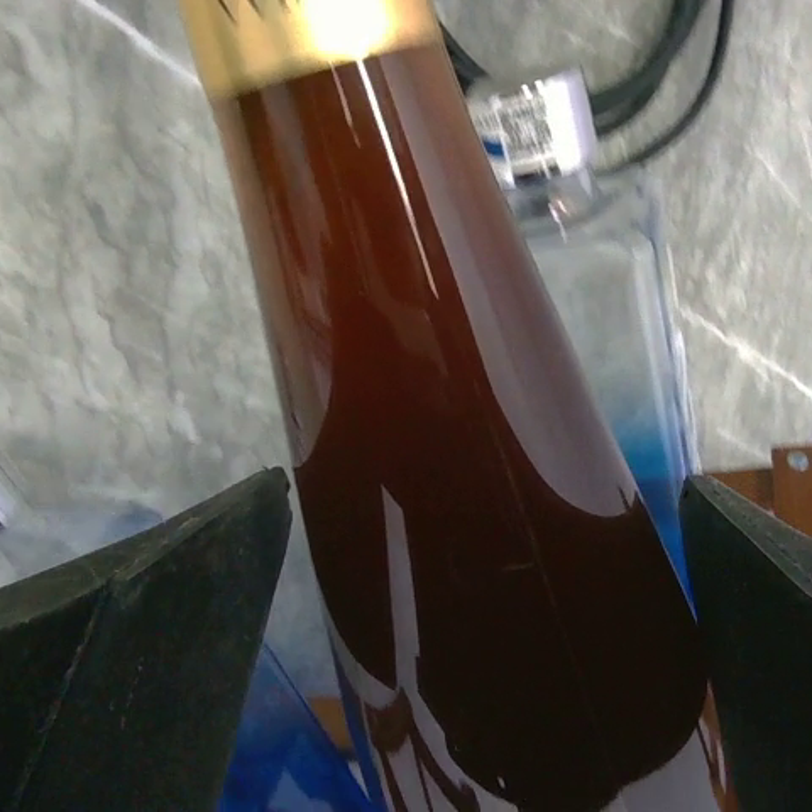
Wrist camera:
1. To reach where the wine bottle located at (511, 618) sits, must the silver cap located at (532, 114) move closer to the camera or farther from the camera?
Closer.
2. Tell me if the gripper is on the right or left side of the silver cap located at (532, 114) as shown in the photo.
Left.
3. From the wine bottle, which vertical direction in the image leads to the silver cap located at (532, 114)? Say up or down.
Up.
